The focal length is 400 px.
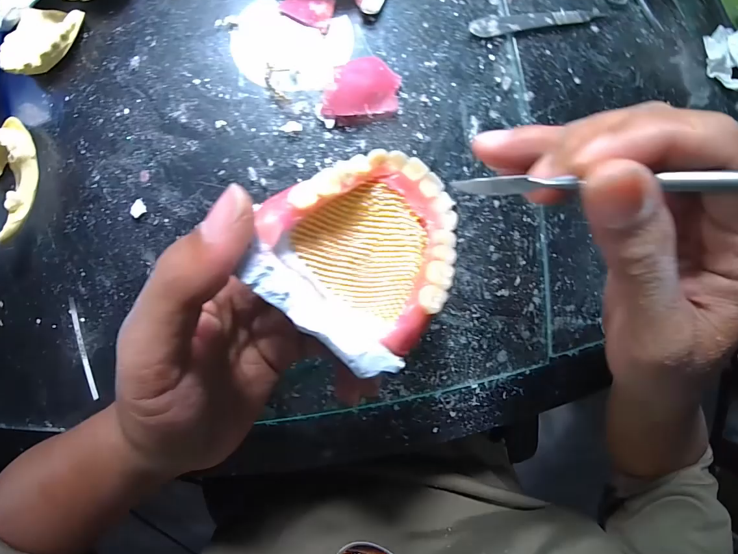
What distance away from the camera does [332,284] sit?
12.5 cm

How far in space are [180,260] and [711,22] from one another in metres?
0.48

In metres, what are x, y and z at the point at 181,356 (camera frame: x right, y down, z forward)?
(-0.054, 0.023, 0.105)

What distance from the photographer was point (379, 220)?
0.14m

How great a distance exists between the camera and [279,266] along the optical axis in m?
0.11

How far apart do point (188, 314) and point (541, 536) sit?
0.25m

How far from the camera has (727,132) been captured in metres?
0.06

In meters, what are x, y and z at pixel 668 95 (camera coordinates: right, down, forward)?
(0.232, -0.142, 0.223)

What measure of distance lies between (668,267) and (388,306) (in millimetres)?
82

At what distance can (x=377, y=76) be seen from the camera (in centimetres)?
18.3

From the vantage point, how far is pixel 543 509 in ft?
0.84

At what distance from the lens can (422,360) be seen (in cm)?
21.1

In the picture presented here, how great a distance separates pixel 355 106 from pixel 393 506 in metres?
0.27

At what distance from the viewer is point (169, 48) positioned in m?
0.17

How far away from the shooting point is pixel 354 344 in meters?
0.11

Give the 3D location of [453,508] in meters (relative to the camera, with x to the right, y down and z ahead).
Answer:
(0.063, 0.183, 0.272)
